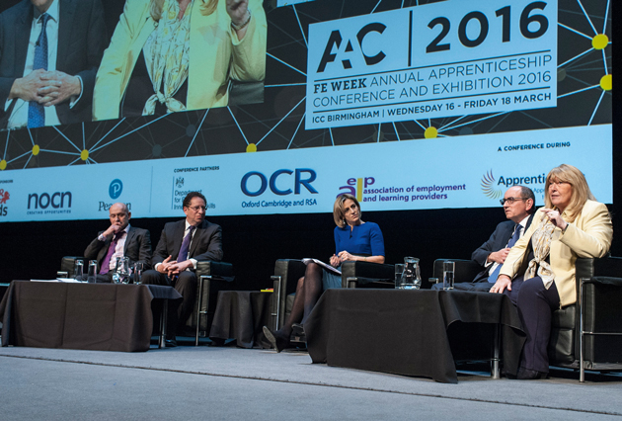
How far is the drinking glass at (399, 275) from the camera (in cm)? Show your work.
Edges: (399, 263), (399, 288)
Real size ~ 12.5 cm
Size in the image = 288 - 263 = 25 px
Focal length ~ 670 px
Distance = focal length * real size / size in the image = 670 * 12.5 / 25 = 335.0 cm
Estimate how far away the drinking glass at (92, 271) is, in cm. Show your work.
Edges: (93, 259), (91, 283)
Real size ~ 14.6 cm
Size in the image = sqrt((93 - 91)**2 + (283 - 259)**2) = 24 px
Distance = focal length * real size / size in the image = 670 * 14.6 / 24 = 407.6 cm
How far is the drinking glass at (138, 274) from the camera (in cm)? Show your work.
Edges: (139, 261), (137, 284)
Real size ~ 14.6 cm
Size in the image = sqrt((139 - 137)**2 + (284 - 261)**2) = 23 px
Distance = focal length * real size / size in the image = 670 * 14.6 / 23 = 425.3 cm
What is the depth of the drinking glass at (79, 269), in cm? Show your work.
Edges: (79, 259), (78, 280)
Real size ~ 13.9 cm
Size in the image = sqrt((79 - 78)**2 + (280 - 259)**2) = 21 px
Distance = focal length * real size / size in the image = 670 * 13.9 / 21 = 443.5 cm
